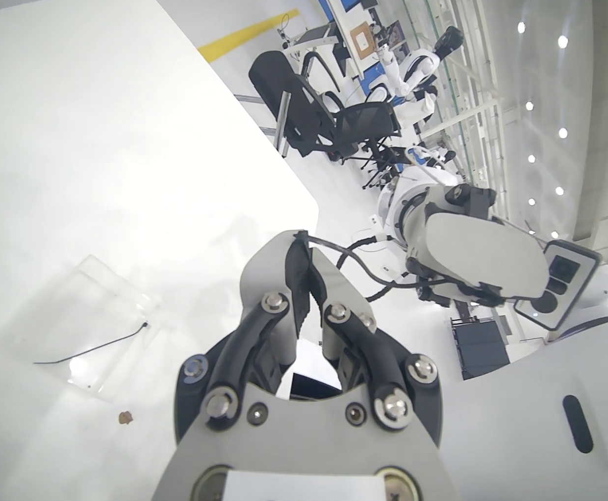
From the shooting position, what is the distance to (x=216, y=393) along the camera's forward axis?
0.061m

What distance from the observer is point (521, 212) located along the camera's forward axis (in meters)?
5.175

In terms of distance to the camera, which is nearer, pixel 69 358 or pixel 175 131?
pixel 69 358

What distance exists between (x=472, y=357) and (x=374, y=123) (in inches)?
189.23

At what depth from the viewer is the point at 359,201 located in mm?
3437

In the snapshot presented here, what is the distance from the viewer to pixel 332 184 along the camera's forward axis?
2841mm

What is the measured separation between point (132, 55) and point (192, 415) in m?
0.486

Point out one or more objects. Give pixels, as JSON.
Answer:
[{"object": "thin black zip tie", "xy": [332, 245]}, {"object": "clear plastic bag", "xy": [106, 310]}]

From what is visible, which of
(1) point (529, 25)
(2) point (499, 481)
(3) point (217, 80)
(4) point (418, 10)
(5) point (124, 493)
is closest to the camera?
(5) point (124, 493)

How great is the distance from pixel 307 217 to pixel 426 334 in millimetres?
4050

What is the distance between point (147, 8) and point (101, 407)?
59.5 centimetres

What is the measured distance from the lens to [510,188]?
16.912 ft

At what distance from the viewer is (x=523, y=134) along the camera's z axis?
4.478m

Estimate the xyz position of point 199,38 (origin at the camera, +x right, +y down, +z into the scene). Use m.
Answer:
(-0.760, -1.537, 1.607)

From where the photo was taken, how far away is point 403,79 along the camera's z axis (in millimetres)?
2099

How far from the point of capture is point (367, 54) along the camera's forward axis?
6.790ft

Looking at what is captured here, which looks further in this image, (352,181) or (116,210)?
(352,181)

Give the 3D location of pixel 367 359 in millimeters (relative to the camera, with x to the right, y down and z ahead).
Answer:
(19, 33, 71)
